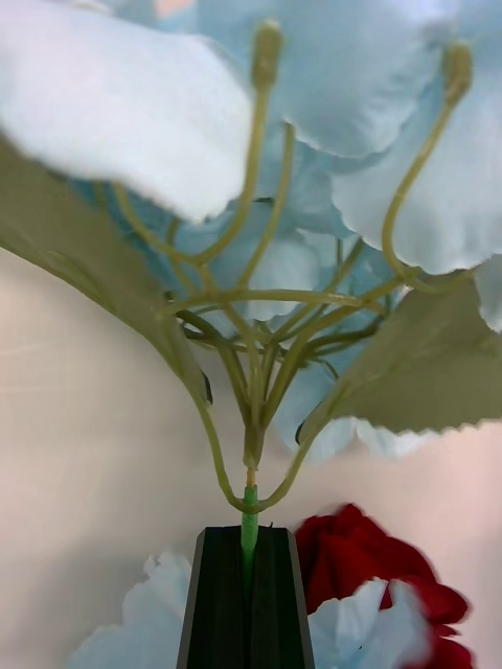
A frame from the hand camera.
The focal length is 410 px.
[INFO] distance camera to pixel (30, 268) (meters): 0.156
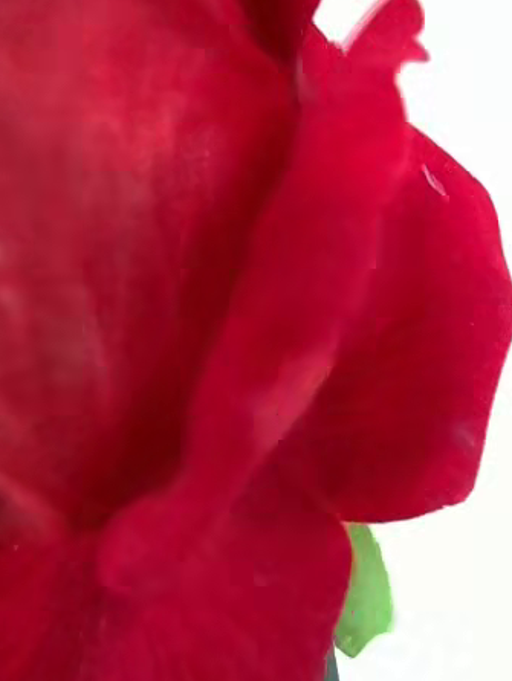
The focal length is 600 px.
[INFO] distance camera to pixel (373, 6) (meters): 0.209
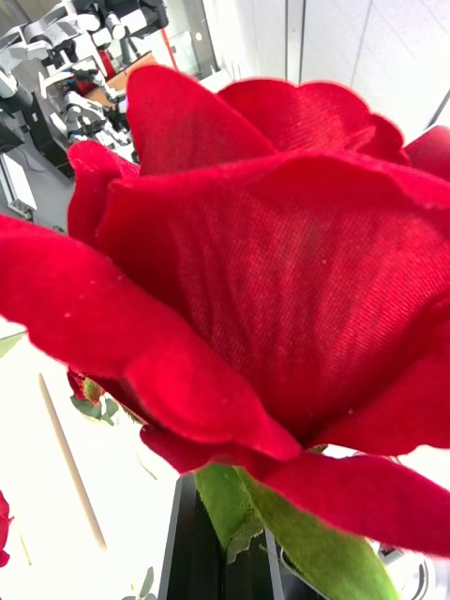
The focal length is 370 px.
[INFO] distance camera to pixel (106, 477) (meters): 0.601
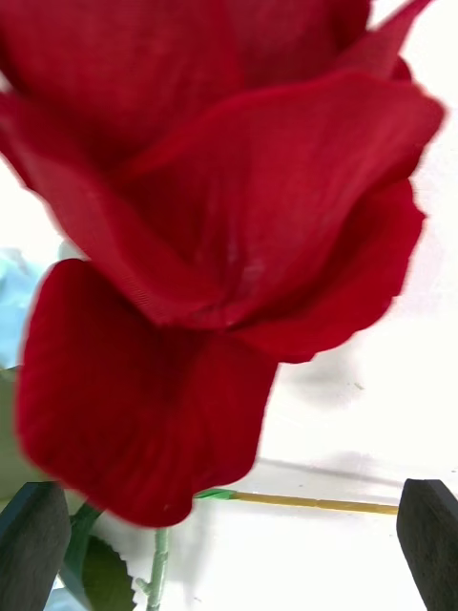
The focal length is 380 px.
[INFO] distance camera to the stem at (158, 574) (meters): 0.150
